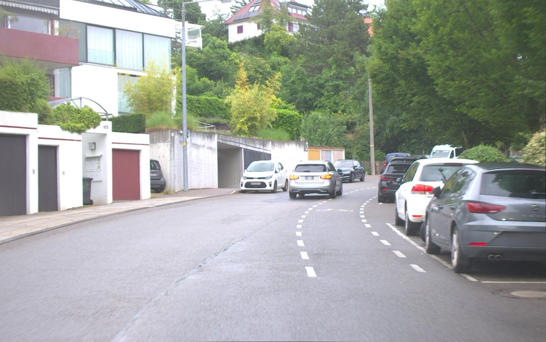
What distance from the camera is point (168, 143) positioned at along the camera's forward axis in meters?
44.4

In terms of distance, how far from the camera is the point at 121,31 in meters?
63.5

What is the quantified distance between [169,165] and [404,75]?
1226 centimetres

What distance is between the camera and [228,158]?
56270 mm

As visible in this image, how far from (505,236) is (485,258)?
37 centimetres

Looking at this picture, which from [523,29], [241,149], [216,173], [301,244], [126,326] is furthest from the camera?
[241,149]

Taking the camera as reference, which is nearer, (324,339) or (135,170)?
(324,339)

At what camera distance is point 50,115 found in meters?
31.7

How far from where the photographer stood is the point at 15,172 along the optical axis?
2701 cm

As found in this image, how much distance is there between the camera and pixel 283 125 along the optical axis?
2675 inches

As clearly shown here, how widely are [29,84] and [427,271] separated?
17383 mm

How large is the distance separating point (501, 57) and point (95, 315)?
1311cm

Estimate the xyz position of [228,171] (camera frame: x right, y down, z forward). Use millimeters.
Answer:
(-2461, 216, 56255)

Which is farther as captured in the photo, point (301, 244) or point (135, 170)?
point (135, 170)

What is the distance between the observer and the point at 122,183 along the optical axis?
3892cm

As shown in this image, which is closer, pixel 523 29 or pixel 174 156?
pixel 523 29

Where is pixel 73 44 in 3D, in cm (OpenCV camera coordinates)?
(-864, -534, 4254)

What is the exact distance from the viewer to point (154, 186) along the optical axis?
131 ft

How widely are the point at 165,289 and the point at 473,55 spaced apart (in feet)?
39.7

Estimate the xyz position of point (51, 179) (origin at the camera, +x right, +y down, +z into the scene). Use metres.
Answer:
(-6.99, 0.39, 30.94)

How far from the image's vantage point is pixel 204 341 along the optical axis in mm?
8057

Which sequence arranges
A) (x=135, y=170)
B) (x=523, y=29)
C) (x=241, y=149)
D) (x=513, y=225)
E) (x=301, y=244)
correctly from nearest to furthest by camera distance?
(x=513, y=225), (x=523, y=29), (x=301, y=244), (x=135, y=170), (x=241, y=149)

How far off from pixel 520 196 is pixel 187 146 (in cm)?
3305
